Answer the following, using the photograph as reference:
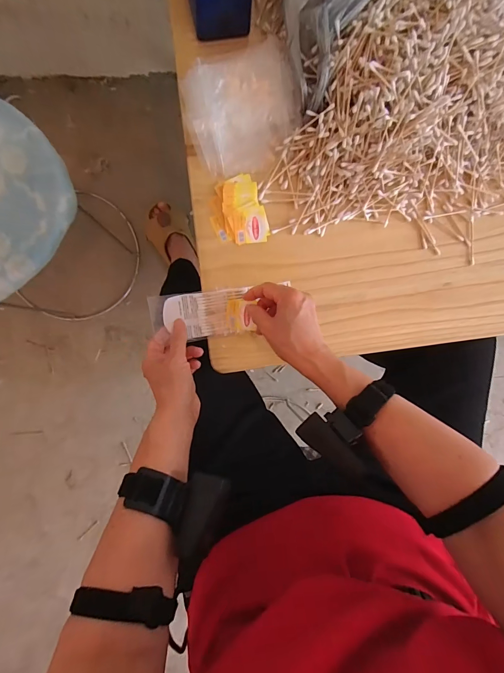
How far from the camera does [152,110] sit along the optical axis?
89.6 centimetres

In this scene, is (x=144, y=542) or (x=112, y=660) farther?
(x=144, y=542)

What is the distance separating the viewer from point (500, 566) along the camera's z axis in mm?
230

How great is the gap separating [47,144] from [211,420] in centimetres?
47.1

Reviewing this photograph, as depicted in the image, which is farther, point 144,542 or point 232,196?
point 232,196

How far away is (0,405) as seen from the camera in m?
0.867

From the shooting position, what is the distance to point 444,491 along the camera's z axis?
0.272 metres

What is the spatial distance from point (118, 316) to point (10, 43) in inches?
25.21

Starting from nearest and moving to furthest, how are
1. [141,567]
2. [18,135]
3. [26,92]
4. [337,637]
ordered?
[337,637] < [141,567] < [18,135] < [26,92]

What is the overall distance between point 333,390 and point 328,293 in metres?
0.174

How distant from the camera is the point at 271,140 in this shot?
43.5 centimetres

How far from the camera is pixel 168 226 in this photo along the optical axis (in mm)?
848

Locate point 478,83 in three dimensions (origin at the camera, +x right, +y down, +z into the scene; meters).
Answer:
(0.268, -0.300, 0.397)

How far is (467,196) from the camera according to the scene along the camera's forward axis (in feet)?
1.564

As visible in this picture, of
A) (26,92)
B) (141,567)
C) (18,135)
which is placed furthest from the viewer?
(26,92)

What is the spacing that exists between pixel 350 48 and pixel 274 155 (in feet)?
0.441

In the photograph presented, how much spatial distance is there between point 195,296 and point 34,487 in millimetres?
813

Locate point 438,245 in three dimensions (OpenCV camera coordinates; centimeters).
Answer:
(26.6, -13.0, 47.6)

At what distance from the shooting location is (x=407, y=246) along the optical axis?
47.4 cm

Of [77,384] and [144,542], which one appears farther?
[77,384]

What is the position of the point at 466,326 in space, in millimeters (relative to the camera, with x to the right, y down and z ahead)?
(307, -15, 477)

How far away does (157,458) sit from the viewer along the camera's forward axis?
32.6 cm

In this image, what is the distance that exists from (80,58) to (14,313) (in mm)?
647
